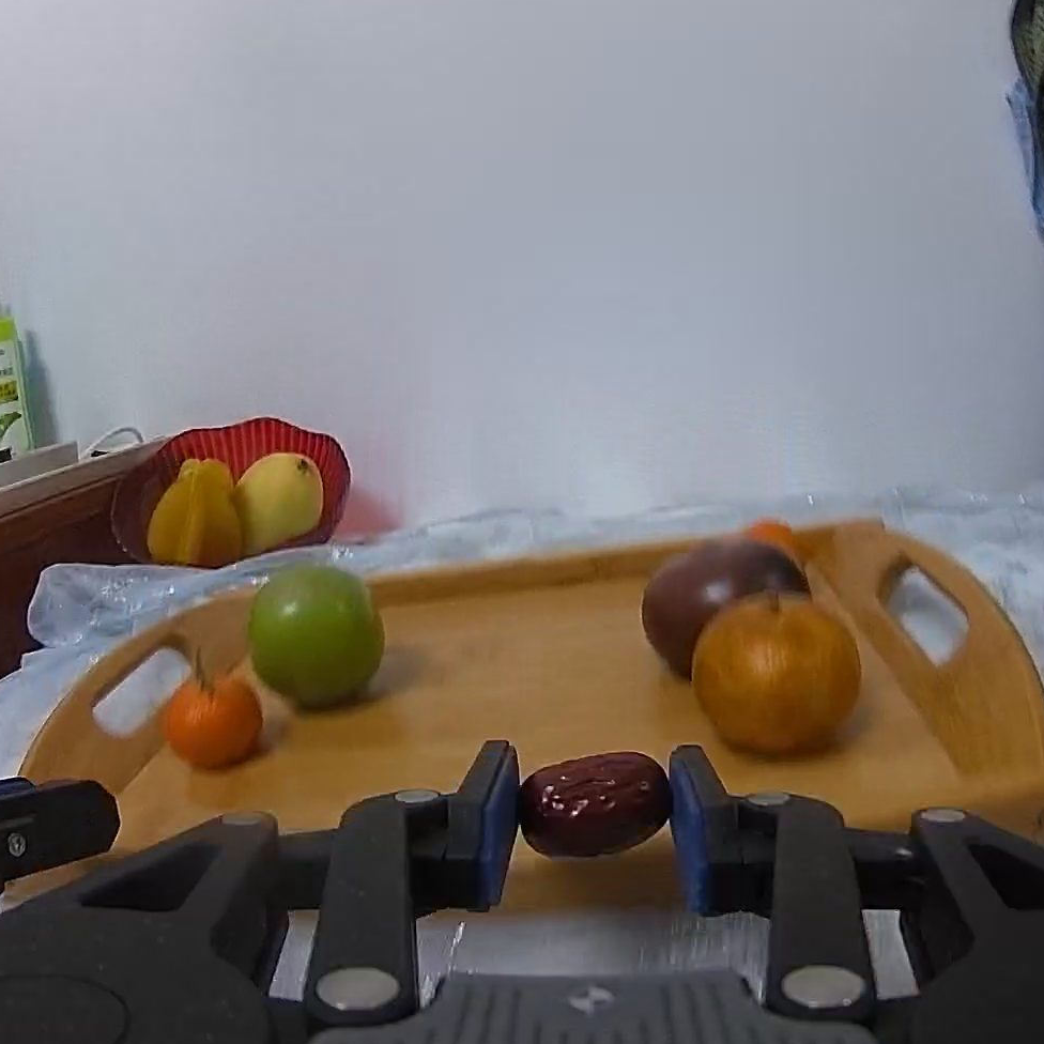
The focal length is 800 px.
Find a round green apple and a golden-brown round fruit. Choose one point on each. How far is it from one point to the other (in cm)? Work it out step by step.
Round green apple: at (316, 635), depth ≈ 30.1 cm
Golden-brown round fruit: at (776, 675), depth ≈ 23.0 cm
Offset in the image plane ≈ 16.4 cm
Depth offset = 30.1 − 23.0 = 7.1 cm
Straight-line distance = √(offset in the image plane² + depth offset²) = √(16.4² + 7.1²) = 17.9 cm
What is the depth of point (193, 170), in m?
0.70
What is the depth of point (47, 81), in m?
0.66
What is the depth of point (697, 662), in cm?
25.3
